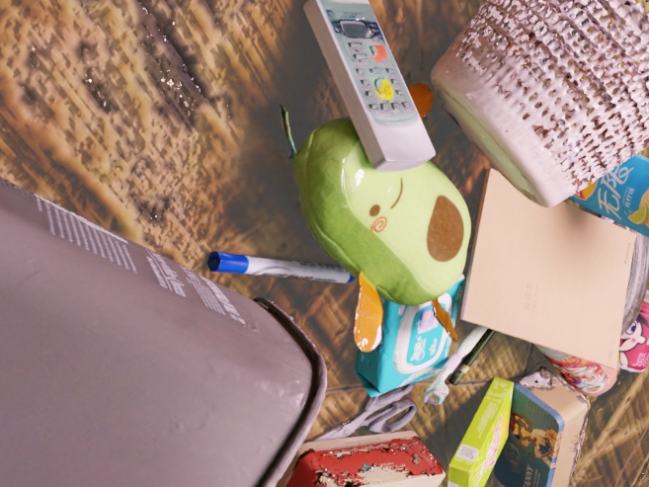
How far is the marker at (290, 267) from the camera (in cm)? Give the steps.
Edge pixels: (207, 261), (350, 274)
True size across the view ≈ 11.9 cm
Size in pixels = √((350 - 207)² + (274 - 261)²) = 144 px
Focal length ≈ 910 px
Depth = focal length · true size / size in pixels = 910 · 11.9 / 144 = 75.2 cm
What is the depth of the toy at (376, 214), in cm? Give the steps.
Edge pixels: (324, 124), (374, 347)
True size across the view ≈ 18.4 cm
Size in pixels = √((374 - 324)² + (347 - 124)²) = 229 px
Depth = focal length · true size / size in pixels = 910 · 18.4 / 229 = 73.1 cm
